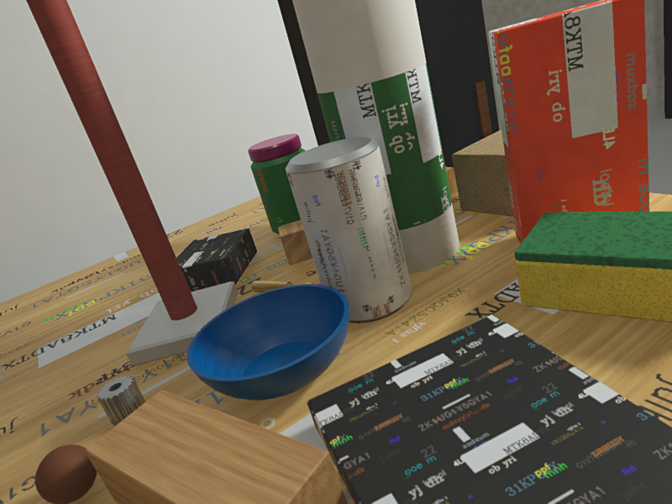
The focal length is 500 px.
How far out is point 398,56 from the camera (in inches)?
13.91

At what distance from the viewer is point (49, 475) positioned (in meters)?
0.26

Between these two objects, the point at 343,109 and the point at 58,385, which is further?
the point at 58,385

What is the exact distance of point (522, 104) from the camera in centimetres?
34.9

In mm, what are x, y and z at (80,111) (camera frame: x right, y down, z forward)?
(-180, -99, 351)

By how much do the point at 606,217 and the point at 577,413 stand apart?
6.33 inches

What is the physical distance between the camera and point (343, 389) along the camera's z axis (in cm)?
27.2

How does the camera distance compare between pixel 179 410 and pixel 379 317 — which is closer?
pixel 179 410

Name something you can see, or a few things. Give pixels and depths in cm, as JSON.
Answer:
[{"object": "can", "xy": [352, 225], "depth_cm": 32.9}, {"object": "gear", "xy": [120, 398], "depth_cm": 32.0}, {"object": "bowl", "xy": [271, 342], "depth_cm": 36.0}, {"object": "block", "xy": [295, 242], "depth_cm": 49.2}]

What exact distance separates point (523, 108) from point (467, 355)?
186 millimetres

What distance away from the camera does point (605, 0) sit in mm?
337

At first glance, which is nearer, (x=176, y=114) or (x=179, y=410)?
(x=179, y=410)

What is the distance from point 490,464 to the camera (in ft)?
0.67

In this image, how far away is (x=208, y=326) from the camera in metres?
0.34

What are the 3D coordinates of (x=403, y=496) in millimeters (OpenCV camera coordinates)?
(27, 98, 201)

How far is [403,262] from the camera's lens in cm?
36.3

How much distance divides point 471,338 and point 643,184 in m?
0.19

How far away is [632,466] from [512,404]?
53mm
